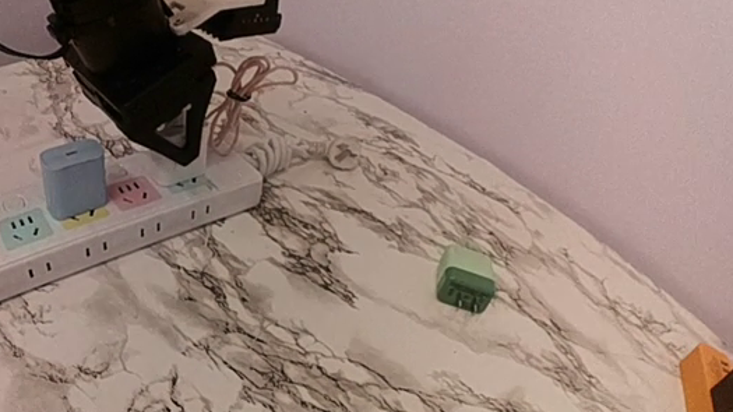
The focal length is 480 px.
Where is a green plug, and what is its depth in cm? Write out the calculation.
Location: (464, 277)
Edge pixels: (437, 269), (496, 289)
Apparent size = sqrt((496 - 437)**2 + (289 - 269)**2) = 62 px
Actual size ~ 4.7 cm
Depth = focal length * actual size / apparent size = 480 * 4.7 / 62 = 36.4 cm
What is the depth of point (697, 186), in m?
0.387
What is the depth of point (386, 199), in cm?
44.6
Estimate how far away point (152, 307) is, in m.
0.302
